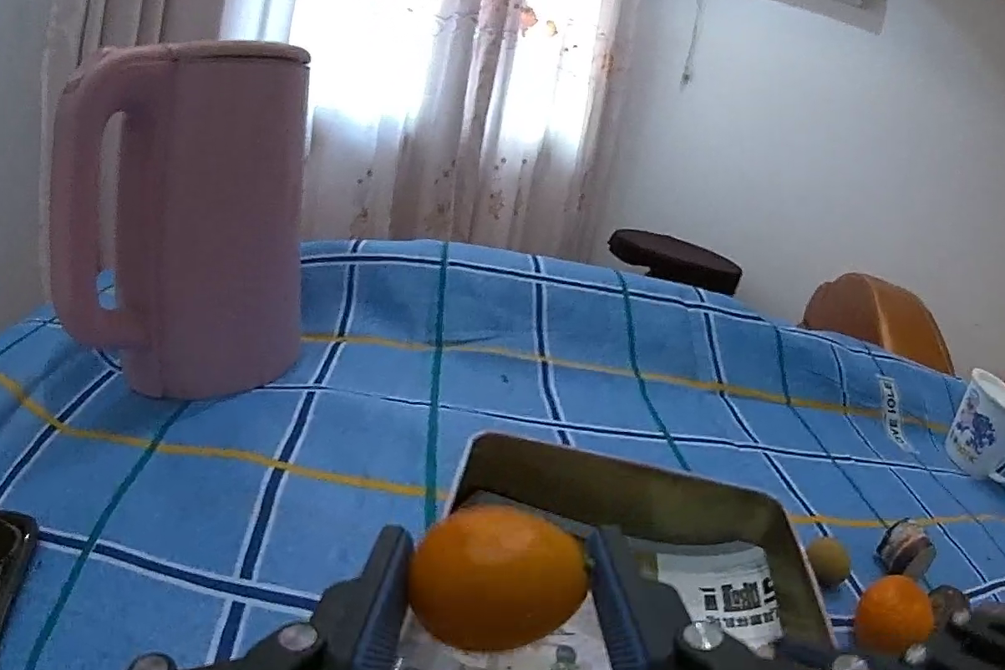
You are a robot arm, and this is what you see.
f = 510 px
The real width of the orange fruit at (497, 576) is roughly 39 millimetres.
